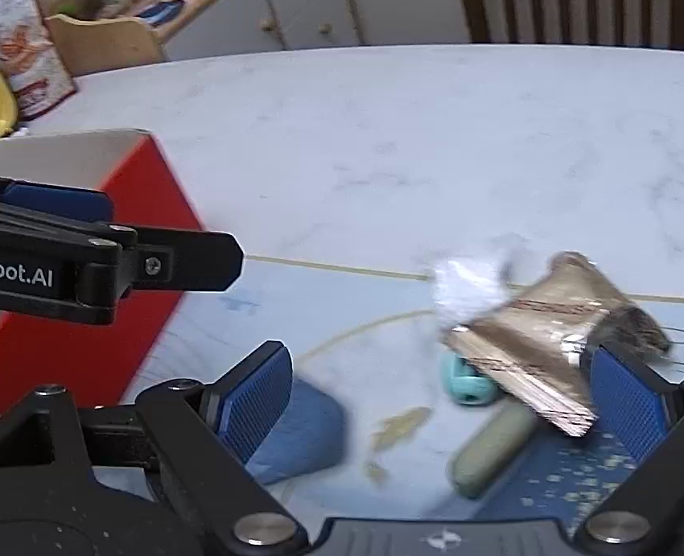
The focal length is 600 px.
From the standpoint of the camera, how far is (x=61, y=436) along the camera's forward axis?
3.10 inches

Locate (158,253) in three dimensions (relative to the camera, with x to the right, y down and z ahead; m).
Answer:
(-0.056, -0.006, 0.176)

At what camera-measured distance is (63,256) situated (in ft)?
0.441

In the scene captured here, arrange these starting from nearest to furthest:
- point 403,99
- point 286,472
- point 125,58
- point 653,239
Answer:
point 286,472 → point 653,239 → point 403,99 → point 125,58

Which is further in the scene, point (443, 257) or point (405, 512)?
point (443, 257)

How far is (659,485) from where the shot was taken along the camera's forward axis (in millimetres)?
62

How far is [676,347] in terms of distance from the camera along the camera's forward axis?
0.925 feet

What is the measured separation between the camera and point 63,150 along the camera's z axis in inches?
17.48

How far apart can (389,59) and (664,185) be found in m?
0.323

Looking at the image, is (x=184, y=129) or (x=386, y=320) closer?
(x=386, y=320)

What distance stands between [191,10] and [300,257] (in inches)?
23.50

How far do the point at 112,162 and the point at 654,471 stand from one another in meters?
0.430

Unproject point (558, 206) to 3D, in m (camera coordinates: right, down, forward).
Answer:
(0.143, -0.046, 0.378)

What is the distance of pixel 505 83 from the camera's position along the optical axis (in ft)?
1.627

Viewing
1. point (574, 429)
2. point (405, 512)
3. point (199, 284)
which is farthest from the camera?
point (405, 512)

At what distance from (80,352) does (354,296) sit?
0.175m

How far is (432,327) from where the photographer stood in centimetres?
34.4

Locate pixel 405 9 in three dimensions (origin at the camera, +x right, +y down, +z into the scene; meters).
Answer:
(0.128, -0.587, 1.223)

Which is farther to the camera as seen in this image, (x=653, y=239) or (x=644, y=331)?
(x=653, y=239)

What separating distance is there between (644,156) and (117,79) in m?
0.698

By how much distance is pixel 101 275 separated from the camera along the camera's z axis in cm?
13.9

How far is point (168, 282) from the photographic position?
0.596 feet

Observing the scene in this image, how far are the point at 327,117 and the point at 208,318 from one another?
23.1 cm
